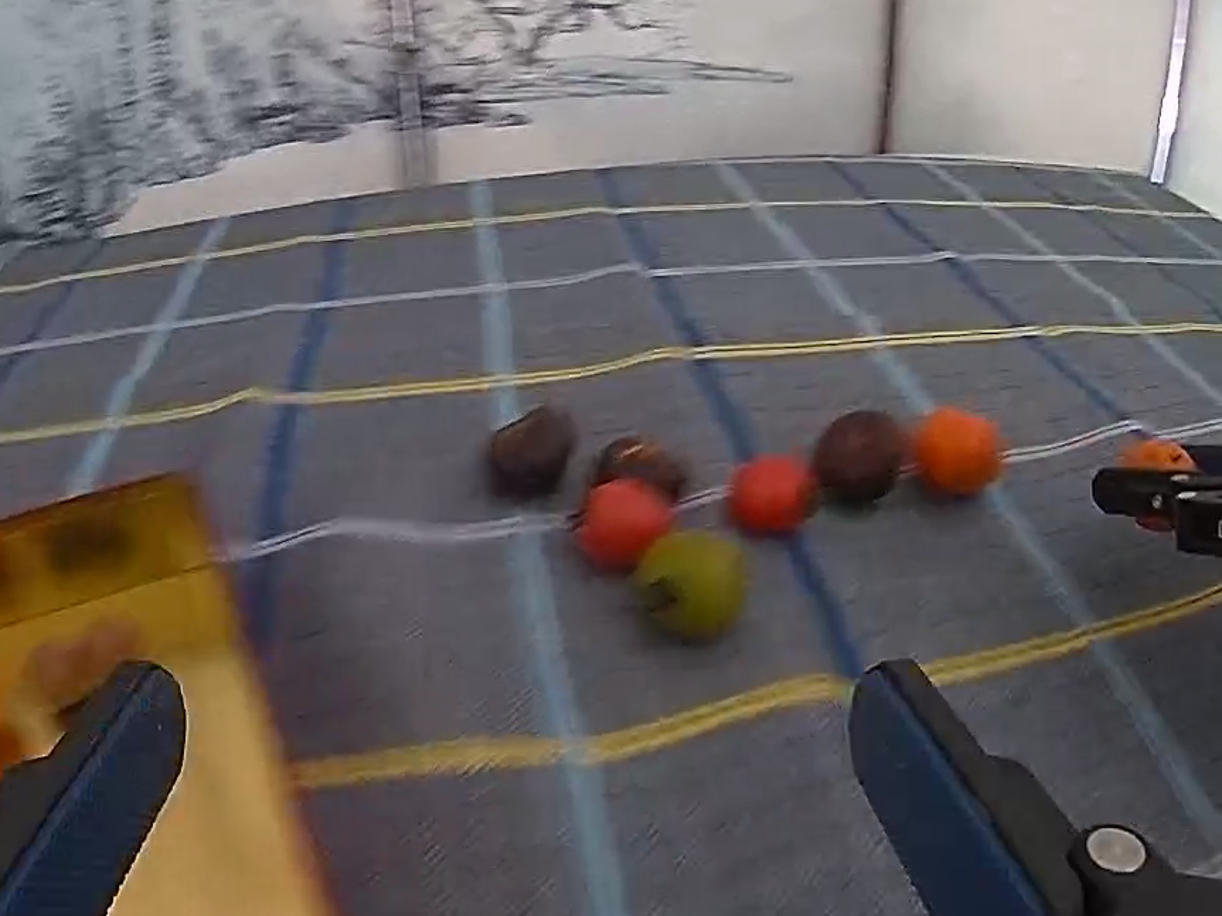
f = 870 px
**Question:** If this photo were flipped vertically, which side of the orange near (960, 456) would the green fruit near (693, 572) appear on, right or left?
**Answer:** left

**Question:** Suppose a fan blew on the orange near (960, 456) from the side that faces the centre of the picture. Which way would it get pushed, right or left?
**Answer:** right

